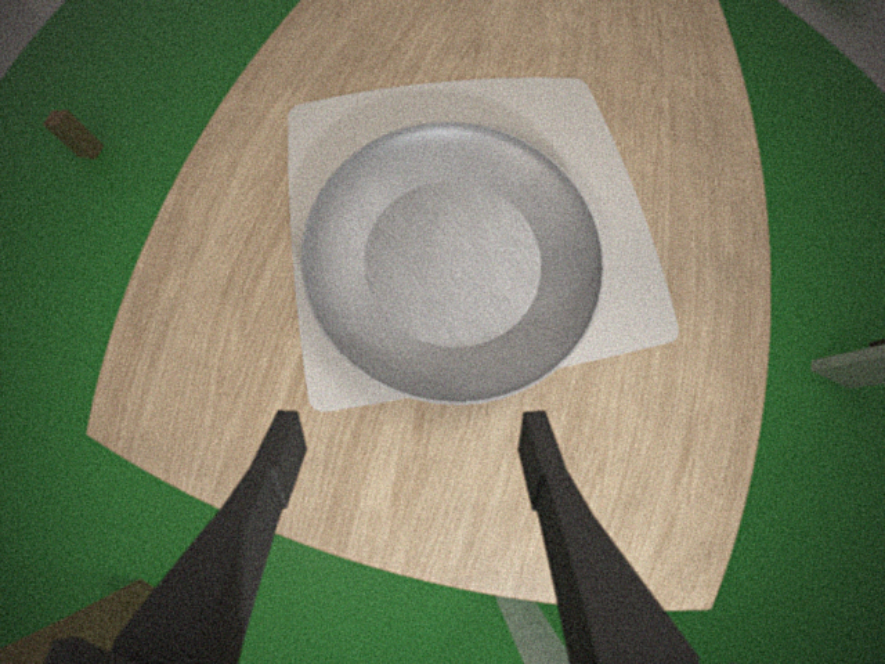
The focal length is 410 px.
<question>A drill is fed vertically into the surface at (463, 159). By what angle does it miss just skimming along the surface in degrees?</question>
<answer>63</answer>
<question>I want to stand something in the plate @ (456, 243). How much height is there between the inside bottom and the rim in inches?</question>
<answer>1.3</answer>
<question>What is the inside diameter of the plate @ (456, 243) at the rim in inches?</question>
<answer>9.9</answer>
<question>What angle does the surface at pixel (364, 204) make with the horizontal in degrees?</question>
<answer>25</answer>
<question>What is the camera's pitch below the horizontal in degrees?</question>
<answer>79</answer>
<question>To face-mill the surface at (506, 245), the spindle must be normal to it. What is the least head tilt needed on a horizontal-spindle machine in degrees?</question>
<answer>90</answer>
